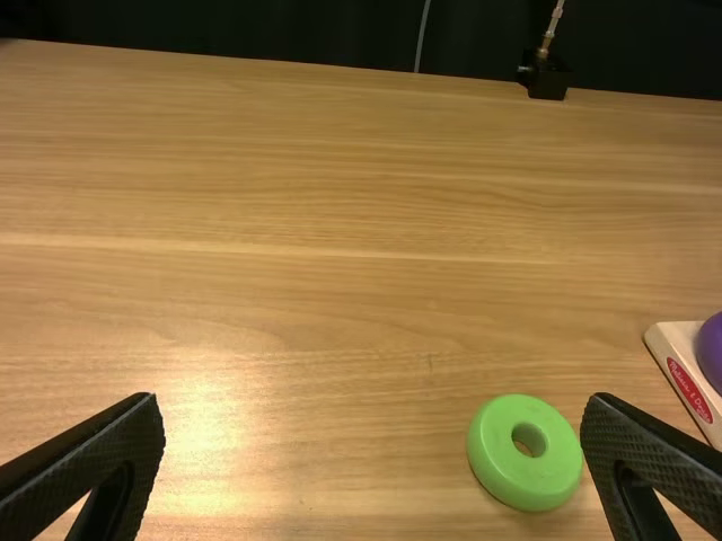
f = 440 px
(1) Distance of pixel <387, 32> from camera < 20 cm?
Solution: Nope.
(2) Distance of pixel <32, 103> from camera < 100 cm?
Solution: Yep.
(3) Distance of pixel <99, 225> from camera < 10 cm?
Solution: Nope.
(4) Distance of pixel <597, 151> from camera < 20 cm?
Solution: Nope.
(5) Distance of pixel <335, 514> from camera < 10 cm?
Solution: Nope.
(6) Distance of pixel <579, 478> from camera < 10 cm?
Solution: Nope.
